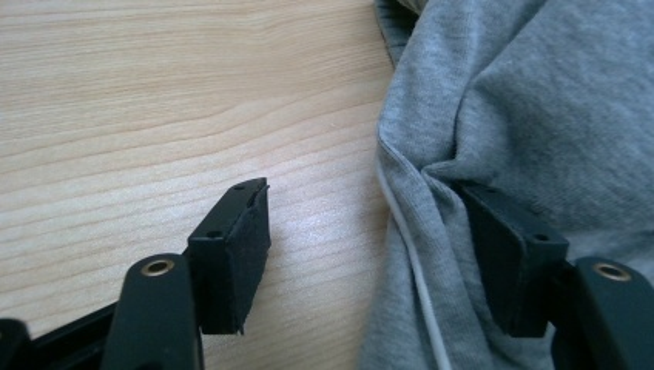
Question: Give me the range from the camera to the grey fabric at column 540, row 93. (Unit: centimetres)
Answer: I'd say 8.0 cm.

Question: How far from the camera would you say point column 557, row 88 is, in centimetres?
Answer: Depth: 7.9 cm.

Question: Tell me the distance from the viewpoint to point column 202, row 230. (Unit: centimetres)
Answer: 6.9 cm or so.

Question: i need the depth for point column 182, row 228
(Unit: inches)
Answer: Estimated at 4.4 in.

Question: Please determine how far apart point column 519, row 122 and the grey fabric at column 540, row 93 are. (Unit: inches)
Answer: Best guess: 0.3 in.

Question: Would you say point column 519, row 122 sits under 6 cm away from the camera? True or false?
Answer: false

